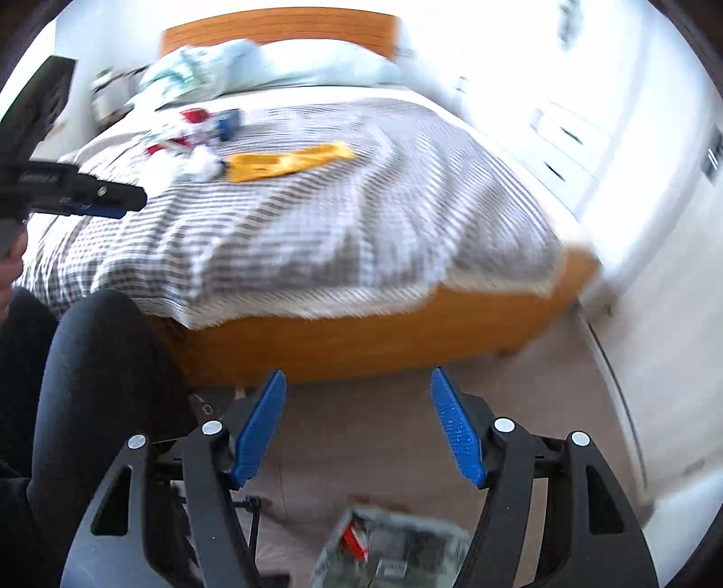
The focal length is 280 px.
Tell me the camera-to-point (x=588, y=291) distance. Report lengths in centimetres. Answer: 85.8 cm
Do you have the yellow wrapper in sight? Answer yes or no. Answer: Yes
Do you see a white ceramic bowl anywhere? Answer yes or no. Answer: No
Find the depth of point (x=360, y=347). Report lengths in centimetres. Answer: 49.0 cm
